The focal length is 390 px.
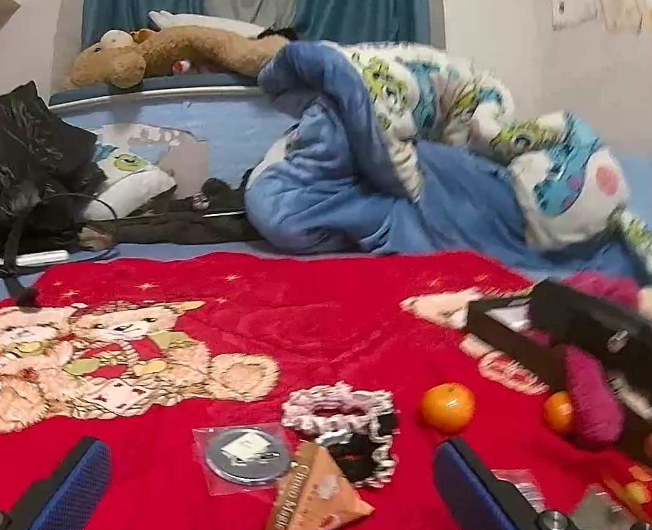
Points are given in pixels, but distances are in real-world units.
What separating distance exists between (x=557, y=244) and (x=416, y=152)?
0.434m

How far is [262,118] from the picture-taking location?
1.221 metres

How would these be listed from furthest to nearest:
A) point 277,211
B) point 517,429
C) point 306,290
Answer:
point 277,211 > point 306,290 > point 517,429

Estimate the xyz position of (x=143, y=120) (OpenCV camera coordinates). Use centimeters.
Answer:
(-60.5, -52.6, 115.8)

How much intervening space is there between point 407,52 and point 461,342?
91.2 cm

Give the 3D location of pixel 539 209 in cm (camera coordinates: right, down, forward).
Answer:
(54.3, -15.7, 86.3)

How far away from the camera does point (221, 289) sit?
545 millimetres

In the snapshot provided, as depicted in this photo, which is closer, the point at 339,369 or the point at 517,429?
the point at 517,429

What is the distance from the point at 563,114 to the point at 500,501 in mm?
1197

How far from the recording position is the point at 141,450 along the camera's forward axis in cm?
19.9

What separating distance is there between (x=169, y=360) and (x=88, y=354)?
0.280 feet

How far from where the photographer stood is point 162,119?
1170mm

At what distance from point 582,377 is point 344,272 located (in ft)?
1.465

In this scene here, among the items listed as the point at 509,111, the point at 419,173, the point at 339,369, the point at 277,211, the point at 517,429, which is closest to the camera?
the point at 517,429

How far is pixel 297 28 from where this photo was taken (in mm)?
1678

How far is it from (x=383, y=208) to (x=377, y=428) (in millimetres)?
743

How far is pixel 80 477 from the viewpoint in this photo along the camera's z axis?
0.069m

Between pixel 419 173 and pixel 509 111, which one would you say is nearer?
pixel 419 173

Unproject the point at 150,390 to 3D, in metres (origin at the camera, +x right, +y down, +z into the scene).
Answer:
(-0.138, 0.097, 0.269)

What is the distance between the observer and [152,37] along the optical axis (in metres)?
1.111

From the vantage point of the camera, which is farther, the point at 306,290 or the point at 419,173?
the point at 419,173

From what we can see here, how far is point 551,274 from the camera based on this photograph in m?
0.815

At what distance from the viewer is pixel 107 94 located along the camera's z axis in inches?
42.48
